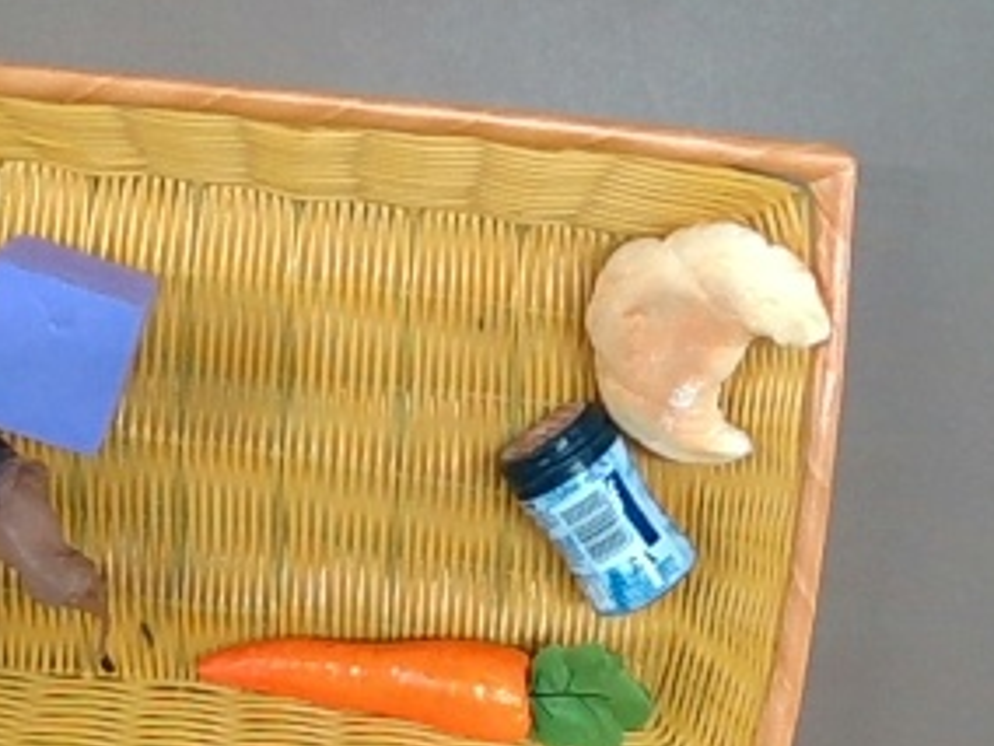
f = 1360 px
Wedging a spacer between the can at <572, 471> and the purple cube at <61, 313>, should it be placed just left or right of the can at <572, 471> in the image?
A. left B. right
A
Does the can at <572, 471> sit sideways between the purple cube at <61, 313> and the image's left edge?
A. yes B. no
B
